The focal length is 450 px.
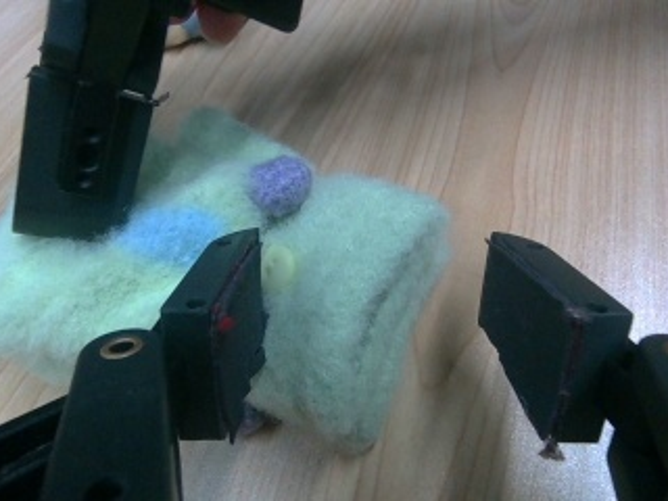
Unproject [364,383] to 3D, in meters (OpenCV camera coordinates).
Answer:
(0.006, 0.028, 0.096)

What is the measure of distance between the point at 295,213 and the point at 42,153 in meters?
0.06

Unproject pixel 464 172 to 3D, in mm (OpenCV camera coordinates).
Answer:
(43, -26, 151)

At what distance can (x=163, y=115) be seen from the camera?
0.20 m

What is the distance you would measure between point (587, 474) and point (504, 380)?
0.03 metres

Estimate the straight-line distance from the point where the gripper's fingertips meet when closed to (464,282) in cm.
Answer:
3.2

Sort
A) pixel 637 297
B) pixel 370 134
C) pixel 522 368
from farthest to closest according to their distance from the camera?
pixel 370 134
pixel 637 297
pixel 522 368

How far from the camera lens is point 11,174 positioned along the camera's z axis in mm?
199

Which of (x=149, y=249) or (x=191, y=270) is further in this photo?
(x=149, y=249)

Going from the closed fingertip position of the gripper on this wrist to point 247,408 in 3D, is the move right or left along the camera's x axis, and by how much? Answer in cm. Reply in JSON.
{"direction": "left", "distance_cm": 3.0}

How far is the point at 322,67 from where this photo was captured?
0.654 ft

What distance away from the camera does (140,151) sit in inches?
4.15

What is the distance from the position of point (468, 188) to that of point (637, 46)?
0.306 ft

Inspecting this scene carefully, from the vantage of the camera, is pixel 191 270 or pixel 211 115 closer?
pixel 191 270

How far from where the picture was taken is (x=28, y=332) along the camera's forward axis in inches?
3.82

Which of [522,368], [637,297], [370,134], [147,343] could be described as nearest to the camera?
[147,343]

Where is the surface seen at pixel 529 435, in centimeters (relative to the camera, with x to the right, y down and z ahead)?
(4.5, 4.3, 10.4)

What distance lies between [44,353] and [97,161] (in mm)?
43

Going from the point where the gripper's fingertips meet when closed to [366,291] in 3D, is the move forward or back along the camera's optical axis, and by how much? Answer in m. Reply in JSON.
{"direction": "back", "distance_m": 0.022}

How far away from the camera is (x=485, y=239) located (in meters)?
0.14

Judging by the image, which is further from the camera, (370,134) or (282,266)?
(370,134)

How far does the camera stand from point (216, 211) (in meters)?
0.09

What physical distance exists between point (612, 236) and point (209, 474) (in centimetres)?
12.6

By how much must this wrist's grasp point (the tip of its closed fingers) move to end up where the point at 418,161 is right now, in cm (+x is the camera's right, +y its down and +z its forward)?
(2.0, -3.8, 4.4)

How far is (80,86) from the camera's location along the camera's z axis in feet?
0.30

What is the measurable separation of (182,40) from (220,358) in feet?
0.70

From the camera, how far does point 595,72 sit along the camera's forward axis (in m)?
0.17
